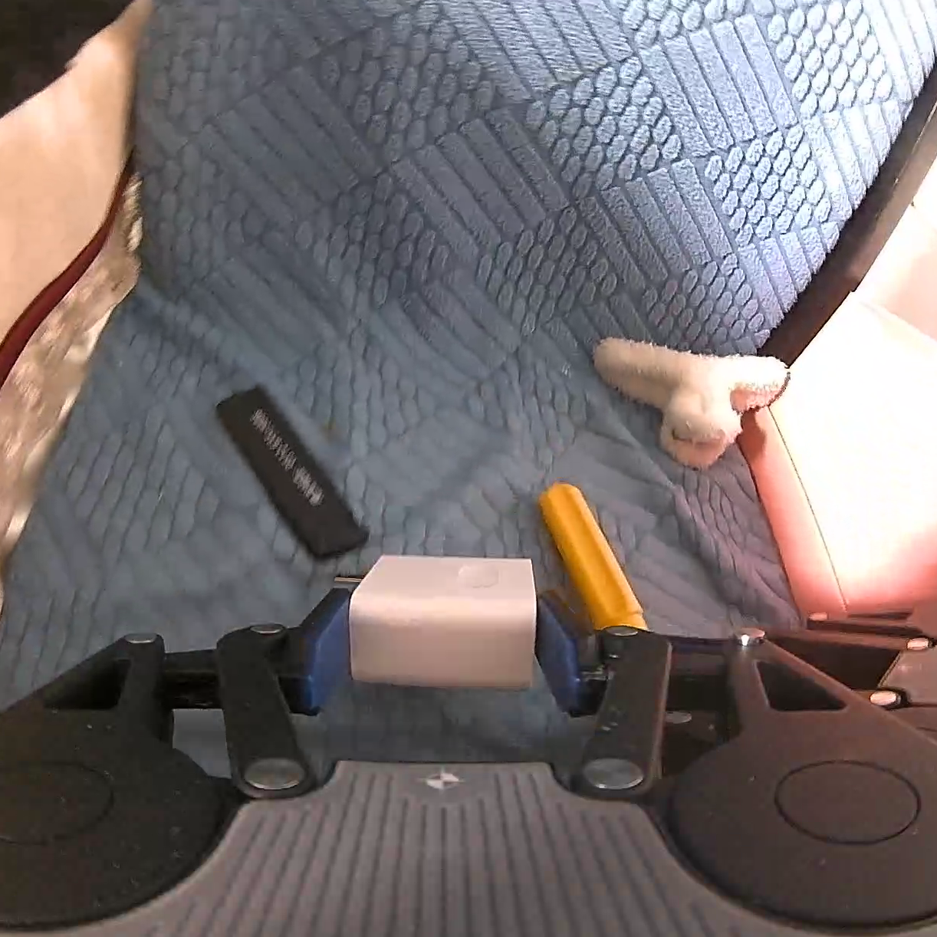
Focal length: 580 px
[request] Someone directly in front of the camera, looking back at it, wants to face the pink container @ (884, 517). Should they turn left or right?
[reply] left
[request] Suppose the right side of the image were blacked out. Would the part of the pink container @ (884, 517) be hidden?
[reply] yes
